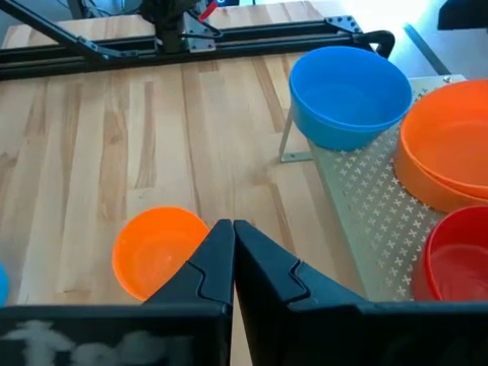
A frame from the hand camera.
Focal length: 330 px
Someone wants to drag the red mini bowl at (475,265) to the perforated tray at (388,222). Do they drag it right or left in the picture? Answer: left
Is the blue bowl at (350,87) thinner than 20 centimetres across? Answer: yes
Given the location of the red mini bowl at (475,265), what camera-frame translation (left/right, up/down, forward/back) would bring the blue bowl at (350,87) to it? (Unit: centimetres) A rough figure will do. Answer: right: 6; down: 18; back: 11
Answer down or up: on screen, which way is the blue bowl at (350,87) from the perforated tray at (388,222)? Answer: up
